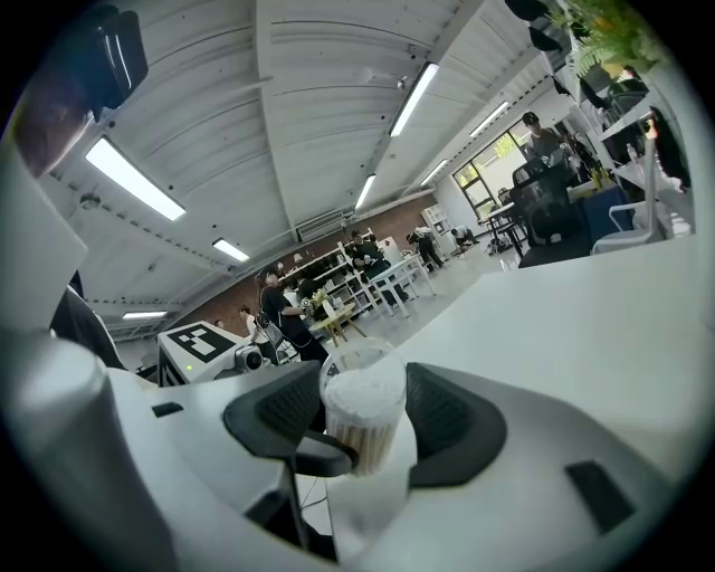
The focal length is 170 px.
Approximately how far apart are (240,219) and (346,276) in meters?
2.65

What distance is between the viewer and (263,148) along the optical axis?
62.05 inches

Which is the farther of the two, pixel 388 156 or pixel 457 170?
pixel 457 170

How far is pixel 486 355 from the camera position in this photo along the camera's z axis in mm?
222

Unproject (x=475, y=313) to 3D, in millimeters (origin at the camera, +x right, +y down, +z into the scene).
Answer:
(257, 69, 338)

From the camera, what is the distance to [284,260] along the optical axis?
4223 millimetres

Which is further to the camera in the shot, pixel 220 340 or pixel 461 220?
pixel 461 220

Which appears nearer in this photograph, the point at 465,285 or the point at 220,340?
the point at 220,340

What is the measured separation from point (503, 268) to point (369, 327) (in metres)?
2.38

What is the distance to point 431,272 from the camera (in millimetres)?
4192

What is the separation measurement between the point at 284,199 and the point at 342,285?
2330 millimetres

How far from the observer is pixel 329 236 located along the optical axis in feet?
14.35

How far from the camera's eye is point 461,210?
14.152 ft

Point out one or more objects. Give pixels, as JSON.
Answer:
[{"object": "lid", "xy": [363, 381]}]

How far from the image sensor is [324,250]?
430.9cm

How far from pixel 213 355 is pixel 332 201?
428.1 centimetres

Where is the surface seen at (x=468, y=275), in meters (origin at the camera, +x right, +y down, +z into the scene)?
(1.853, -0.131, 2.649)

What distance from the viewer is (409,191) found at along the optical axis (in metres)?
4.49
